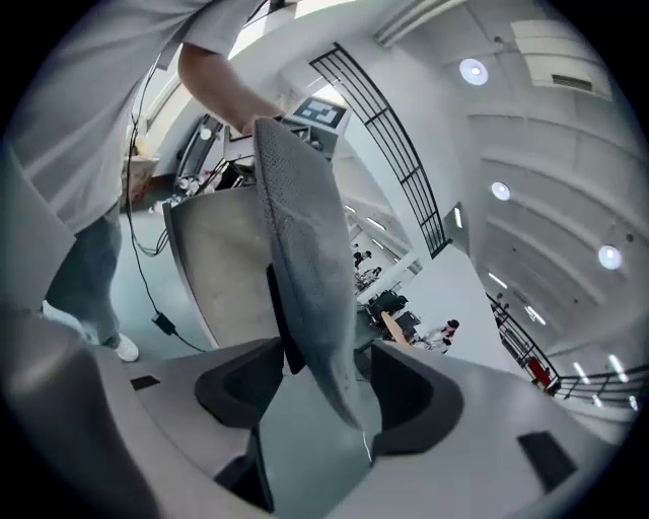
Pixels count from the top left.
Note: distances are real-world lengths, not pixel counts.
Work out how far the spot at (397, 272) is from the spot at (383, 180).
2551 millimeters
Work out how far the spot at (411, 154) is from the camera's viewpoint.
2615 millimeters
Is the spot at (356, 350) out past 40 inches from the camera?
yes
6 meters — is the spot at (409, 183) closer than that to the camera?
yes
